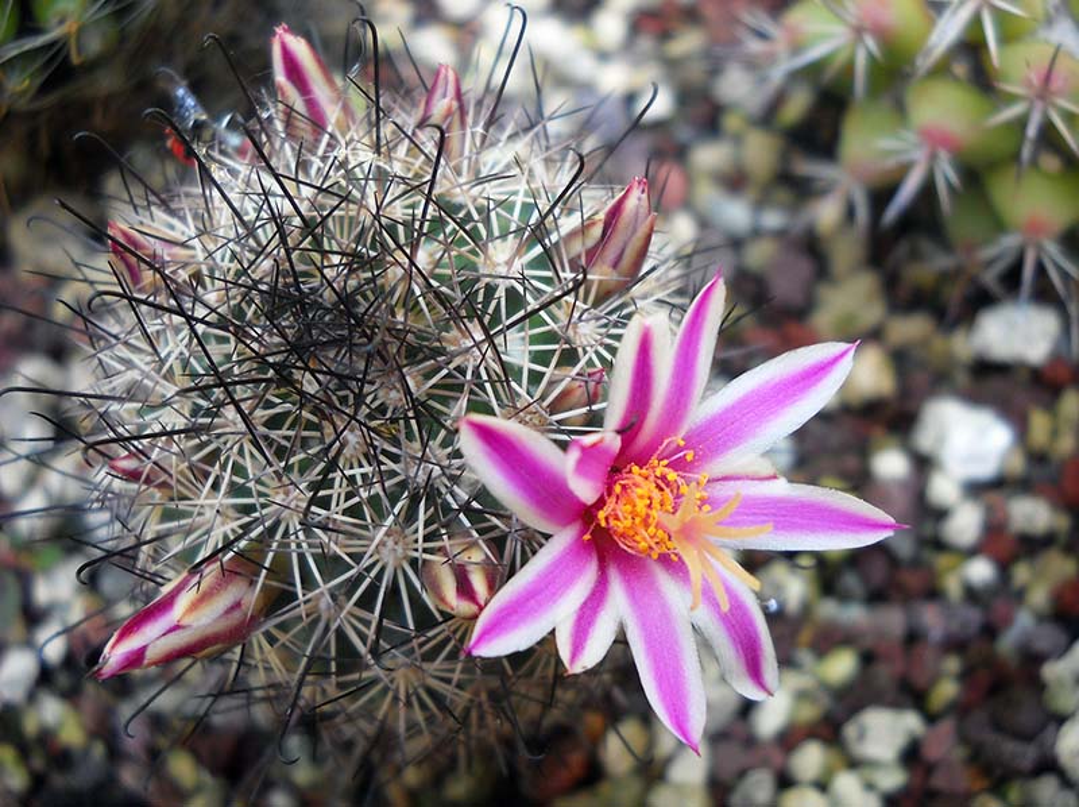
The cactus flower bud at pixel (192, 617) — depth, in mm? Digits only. 129
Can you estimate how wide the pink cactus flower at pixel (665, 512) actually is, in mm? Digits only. 31
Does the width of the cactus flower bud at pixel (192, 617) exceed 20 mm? Nope.
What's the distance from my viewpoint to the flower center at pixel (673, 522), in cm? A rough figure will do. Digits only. 12
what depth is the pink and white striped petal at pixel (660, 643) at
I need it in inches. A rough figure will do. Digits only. 5
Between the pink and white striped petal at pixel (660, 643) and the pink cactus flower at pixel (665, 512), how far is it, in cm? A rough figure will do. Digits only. 1
